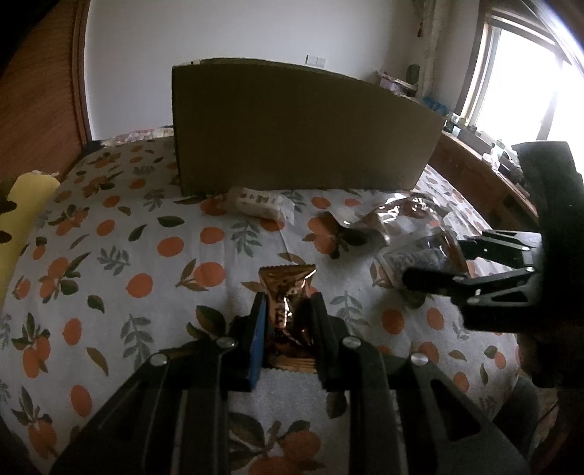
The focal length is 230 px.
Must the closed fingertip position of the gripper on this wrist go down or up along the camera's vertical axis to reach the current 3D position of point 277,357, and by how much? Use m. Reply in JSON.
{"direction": "down", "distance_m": 0.021}

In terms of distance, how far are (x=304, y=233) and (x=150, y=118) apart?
1965 mm

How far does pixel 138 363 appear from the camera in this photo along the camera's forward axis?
0.303ft

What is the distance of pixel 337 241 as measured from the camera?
0.191 meters

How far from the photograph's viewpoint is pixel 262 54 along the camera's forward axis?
1.301m

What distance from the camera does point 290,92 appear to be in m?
0.149

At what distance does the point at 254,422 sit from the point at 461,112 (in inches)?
85.37

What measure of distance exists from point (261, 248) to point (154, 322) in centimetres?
9.5

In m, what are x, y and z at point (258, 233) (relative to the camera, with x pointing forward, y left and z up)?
(0.181, 0.025, 0.008)

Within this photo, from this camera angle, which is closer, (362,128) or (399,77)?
(362,128)

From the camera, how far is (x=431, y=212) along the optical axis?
0.212 metres

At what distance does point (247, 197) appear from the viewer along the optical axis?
0.187 meters

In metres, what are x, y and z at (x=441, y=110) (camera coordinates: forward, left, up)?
(1.310, -1.261, 1.111)

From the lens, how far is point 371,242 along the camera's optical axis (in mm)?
197

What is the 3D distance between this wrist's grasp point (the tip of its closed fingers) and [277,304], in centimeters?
1.7

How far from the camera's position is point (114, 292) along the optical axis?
117 millimetres

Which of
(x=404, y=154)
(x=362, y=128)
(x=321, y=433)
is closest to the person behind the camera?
(x=321, y=433)

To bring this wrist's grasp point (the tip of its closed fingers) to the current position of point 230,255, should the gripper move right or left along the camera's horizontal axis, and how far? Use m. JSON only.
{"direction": "left", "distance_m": 0.043}

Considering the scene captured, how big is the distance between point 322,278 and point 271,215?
0.068m

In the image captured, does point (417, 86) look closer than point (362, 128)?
No

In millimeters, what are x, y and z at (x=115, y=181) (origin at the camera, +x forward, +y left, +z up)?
(200, 209, 74)

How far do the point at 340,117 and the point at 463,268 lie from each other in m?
0.169

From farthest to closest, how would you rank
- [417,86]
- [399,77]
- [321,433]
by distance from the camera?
[399,77] → [417,86] → [321,433]

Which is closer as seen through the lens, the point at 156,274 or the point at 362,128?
the point at 156,274

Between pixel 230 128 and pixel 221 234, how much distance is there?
0.087m

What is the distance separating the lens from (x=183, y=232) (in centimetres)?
16.7

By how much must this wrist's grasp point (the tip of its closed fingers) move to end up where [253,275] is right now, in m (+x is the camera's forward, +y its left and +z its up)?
(0.021, 0.025, 0.013)
